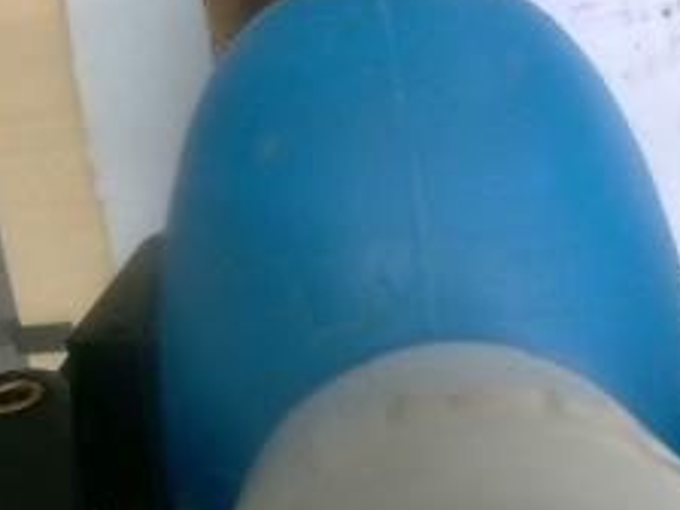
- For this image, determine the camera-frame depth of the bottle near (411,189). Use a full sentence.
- The camera is separated from the bottle near (411,189) by 0.080 m.
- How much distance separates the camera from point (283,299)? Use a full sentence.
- In camera coordinates, point (283,299) has a depth of 0.079 m.
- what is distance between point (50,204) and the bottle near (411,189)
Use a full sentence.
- The vector from point (50,204) to the bottle near (411,189) has a length of 0.428 m.
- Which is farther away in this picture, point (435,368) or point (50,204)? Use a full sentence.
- Comparing point (50,204) and point (435,368), the more distant object is point (50,204).
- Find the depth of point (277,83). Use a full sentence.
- The depth at point (277,83) is 0.089 m.
